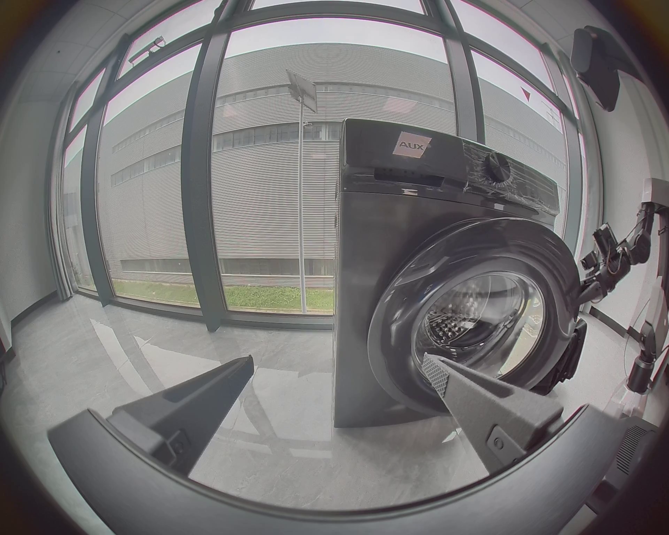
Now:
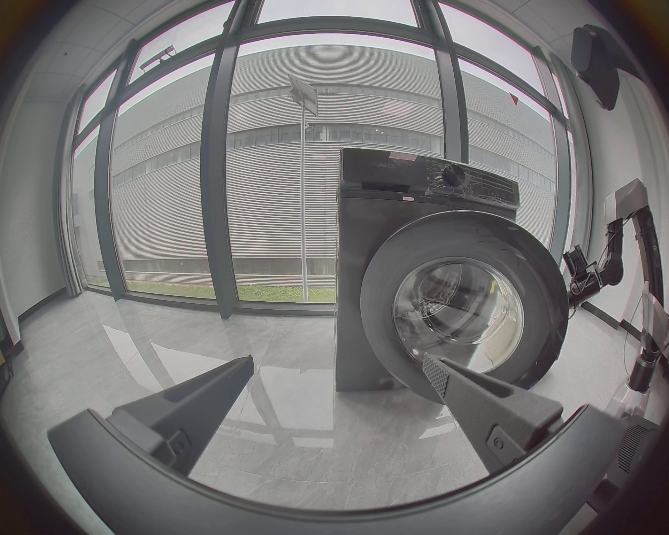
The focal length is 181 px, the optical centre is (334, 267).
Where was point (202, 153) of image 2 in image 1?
[184, 150]
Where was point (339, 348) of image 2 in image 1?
[338, 388]
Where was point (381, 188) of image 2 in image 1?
[402, 179]
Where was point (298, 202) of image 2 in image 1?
[296, 200]
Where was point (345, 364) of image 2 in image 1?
[345, 403]
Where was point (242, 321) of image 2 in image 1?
[231, 334]
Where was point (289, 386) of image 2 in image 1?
[280, 418]
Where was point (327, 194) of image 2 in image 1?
[326, 192]
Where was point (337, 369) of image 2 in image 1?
[336, 407]
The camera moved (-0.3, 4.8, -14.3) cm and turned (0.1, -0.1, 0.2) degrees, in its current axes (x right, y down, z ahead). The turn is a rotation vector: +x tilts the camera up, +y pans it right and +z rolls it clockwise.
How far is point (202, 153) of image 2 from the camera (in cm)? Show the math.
Match in image 1: (184, 150)
Lens distortion: too large to triangulate
Estimated depth ≈ 78.3 cm
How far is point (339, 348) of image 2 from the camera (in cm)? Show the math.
Match in image 1: (338, 388)
Lens distortion: too large to triangulate
Estimated depth ≈ 54.9 cm
